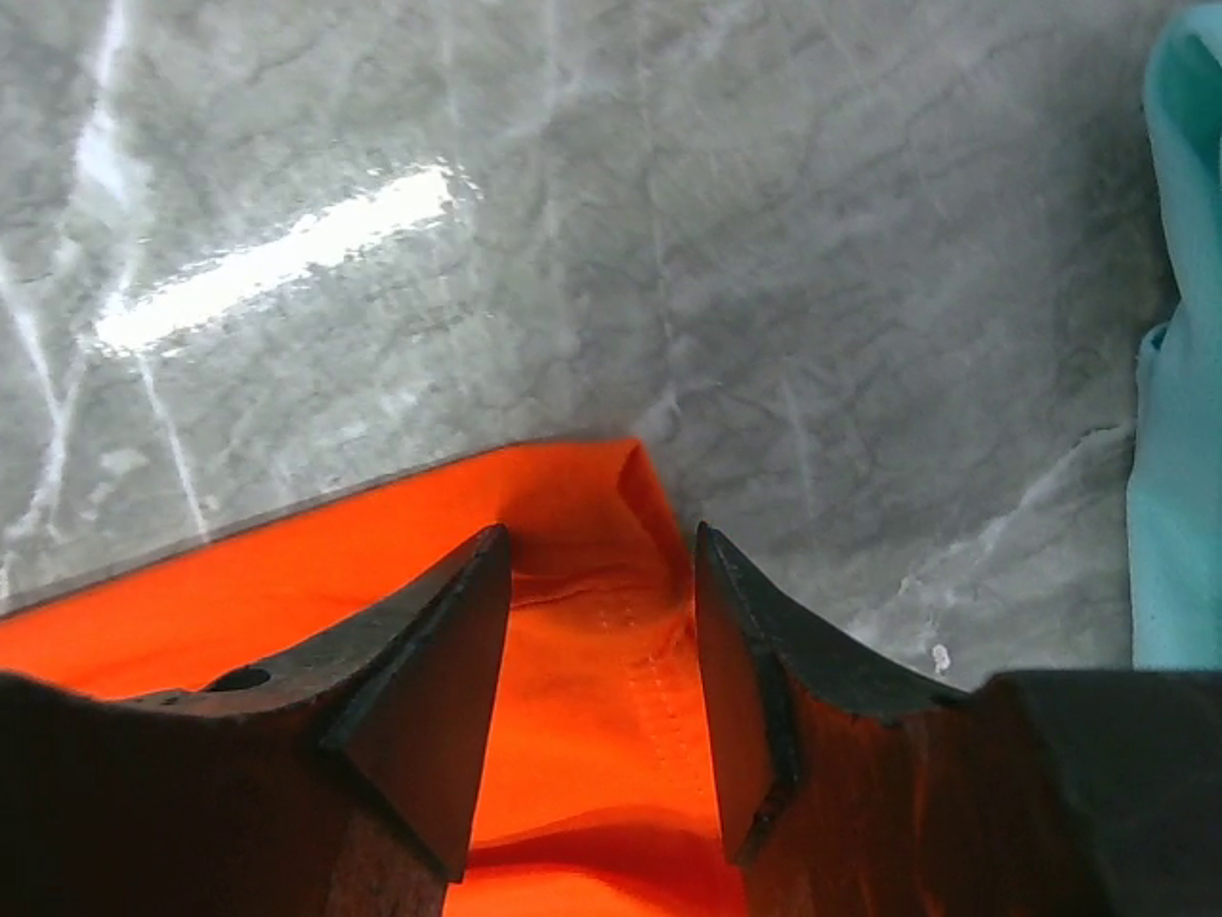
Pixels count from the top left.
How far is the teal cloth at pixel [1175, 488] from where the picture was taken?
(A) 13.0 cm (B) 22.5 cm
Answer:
A
